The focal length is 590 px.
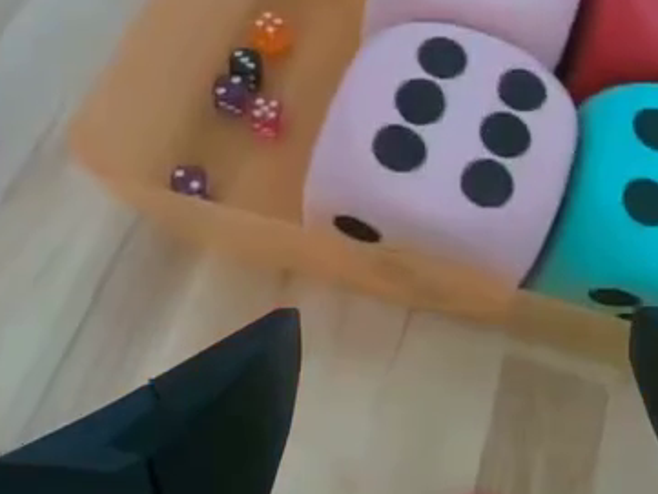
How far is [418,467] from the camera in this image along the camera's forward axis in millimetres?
225

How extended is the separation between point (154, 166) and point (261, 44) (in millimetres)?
77

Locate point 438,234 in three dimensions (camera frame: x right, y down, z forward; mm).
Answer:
(34, -4, 179)

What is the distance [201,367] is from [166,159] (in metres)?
0.198

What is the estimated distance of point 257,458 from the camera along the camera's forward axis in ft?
0.288

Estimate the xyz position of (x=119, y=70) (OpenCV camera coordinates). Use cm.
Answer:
(-7.1, -6.1, 21.5)

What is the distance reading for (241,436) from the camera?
8.1 centimetres

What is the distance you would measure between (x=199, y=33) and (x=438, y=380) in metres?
0.184

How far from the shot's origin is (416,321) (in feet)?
0.805

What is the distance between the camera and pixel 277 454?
0.319ft

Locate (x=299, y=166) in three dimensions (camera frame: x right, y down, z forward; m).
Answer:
(-0.012, -0.036, 0.268)

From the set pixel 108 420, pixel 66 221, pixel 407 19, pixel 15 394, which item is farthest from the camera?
pixel 66 221

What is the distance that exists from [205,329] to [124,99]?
0.302 ft

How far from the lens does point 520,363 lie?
0.780 ft

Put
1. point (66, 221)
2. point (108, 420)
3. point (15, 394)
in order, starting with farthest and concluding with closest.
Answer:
point (66, 221) → point (15, 394) → point (108, 420)

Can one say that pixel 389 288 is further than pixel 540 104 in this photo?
Yes

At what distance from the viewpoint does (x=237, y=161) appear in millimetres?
269

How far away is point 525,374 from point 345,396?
7.4 centimetres

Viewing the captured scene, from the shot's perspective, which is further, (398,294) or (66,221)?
(66,221)

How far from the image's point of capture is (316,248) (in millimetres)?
209

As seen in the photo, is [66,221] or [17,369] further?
[66,221]

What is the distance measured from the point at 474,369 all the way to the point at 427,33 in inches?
5.20

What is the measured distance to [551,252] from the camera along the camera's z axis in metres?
0.188
